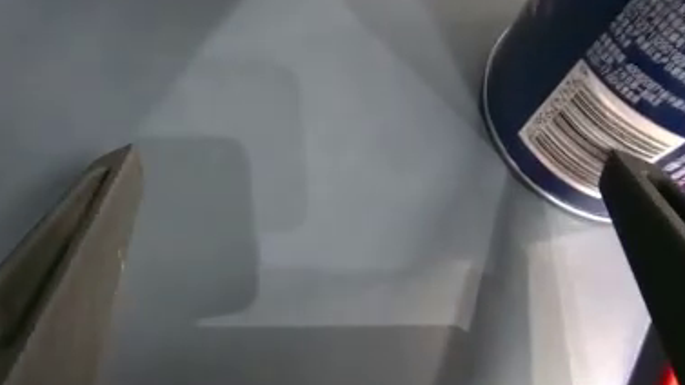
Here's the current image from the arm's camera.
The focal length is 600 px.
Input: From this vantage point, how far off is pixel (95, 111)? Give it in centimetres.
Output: The image puts pixel (95, 111) at a depth of 15.0 centimeters.
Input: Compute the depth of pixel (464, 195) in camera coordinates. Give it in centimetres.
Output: Pixel (464, 195) appears at a camera distance of 14.9 centimeters.
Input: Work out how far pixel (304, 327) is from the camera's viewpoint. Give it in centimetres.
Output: Relative to the camera, pixel (304, 327) sits at a depth of 13.5 centimeters.
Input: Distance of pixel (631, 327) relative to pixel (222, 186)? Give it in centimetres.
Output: The distance of pixel (222, 186) from pixel (631, 327) is about 10.5 centimeters.
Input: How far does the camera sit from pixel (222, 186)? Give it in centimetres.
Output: The range from the camera to pixel (222, 186) is 14.6 centimeters.
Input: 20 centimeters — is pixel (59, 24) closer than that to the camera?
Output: yep
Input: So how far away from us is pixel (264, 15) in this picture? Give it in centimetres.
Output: In camera coordinates, pixel (264, 15) has a depth of 16.3 centimeters.
